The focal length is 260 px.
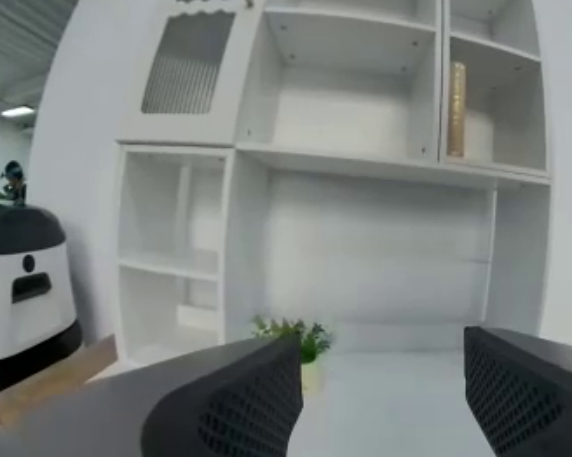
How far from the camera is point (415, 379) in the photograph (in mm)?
555

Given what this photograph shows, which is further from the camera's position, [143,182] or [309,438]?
[143,182]

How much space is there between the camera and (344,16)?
1.532ft

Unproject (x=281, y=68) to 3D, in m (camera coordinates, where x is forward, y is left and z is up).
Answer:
(0.709, 0.038, 0.458)

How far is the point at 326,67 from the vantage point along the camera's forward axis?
70.8 cm

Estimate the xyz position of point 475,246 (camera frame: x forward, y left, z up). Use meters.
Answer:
(0.664, -0.567, -0.071)

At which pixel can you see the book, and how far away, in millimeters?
(457, 110), 431 millimeters

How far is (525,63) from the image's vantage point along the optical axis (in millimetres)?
386

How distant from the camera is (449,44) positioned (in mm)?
439

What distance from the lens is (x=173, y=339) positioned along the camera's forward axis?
75.4cm

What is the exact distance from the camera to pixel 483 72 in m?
0.490

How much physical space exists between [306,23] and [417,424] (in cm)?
89.6

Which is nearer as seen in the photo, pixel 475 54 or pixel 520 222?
pixel 475 54

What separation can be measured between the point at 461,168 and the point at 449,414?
1.701 feet

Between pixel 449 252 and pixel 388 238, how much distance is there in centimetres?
19.9

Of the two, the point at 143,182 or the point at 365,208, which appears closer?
the point at 143,182

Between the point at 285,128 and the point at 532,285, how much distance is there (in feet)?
2.622

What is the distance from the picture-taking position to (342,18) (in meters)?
0.473
